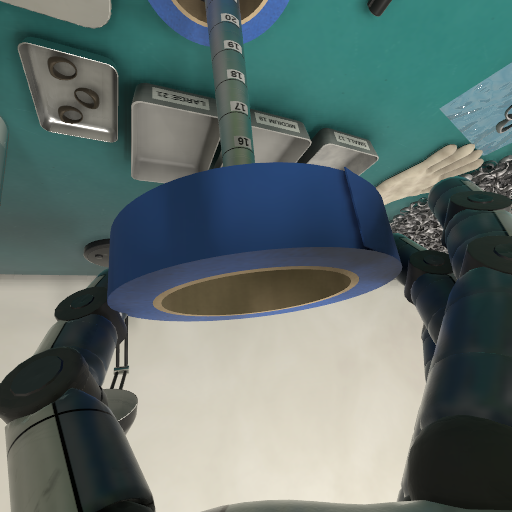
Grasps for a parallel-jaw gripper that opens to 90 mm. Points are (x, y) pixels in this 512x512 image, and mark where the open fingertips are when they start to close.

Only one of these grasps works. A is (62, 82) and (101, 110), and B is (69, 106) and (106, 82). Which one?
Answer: A

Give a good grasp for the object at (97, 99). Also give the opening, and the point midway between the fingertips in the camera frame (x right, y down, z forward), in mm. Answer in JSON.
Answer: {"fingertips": [[61, 86], [111, 102]], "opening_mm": 47, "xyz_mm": [-182, -174, 326]}

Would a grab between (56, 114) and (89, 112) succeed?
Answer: Yes

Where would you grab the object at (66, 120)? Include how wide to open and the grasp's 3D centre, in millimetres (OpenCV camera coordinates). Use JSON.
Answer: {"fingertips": [[54, 110], [88, 112]], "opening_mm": 35, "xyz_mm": [-210, -164, 345]}

